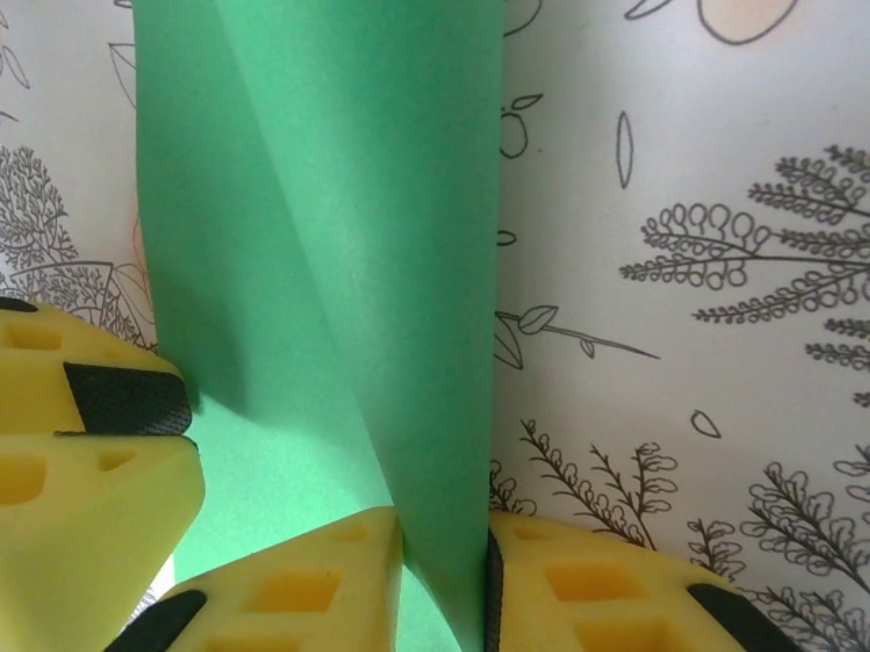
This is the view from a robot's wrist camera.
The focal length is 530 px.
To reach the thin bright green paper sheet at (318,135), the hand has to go left.
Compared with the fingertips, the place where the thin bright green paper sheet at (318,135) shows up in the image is higher.
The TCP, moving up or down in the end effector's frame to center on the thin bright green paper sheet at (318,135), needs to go 6.5 cm up.
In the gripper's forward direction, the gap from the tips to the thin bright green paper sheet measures 0.8 cm.
